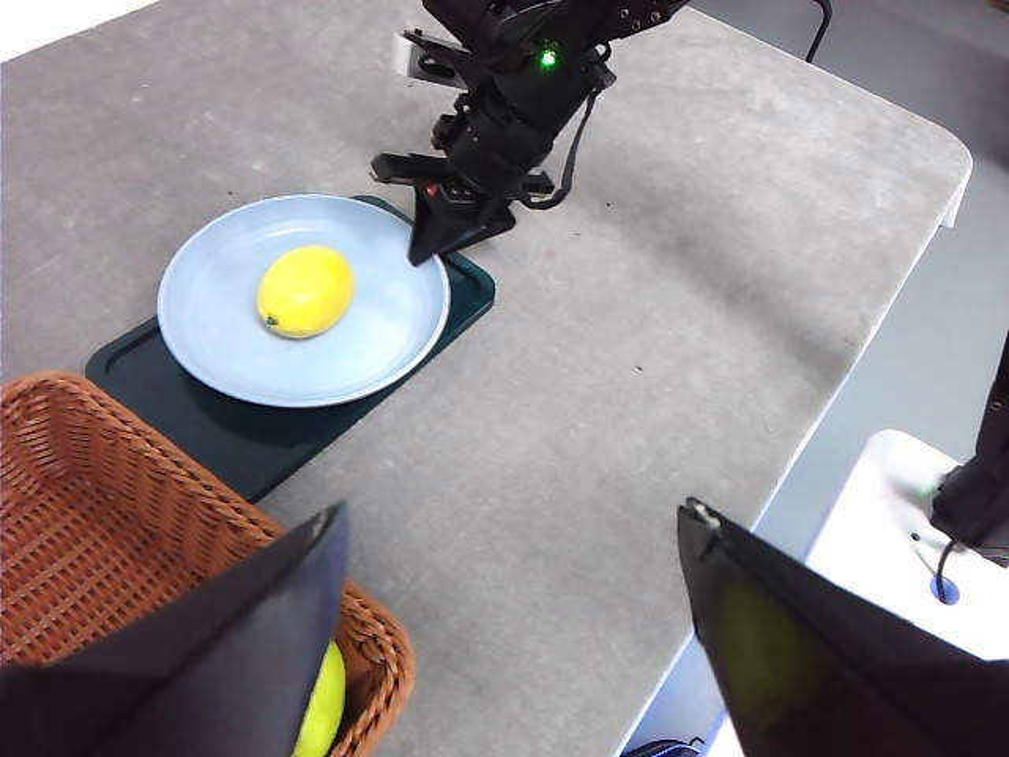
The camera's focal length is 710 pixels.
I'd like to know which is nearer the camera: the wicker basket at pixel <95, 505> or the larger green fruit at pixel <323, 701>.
larger green fruit

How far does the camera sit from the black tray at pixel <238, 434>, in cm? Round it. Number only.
47

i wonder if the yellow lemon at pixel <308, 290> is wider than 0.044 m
yes

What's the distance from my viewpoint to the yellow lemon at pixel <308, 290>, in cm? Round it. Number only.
49

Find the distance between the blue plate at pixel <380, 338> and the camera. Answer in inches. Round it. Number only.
21

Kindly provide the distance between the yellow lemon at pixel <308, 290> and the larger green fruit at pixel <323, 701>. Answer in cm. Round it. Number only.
46

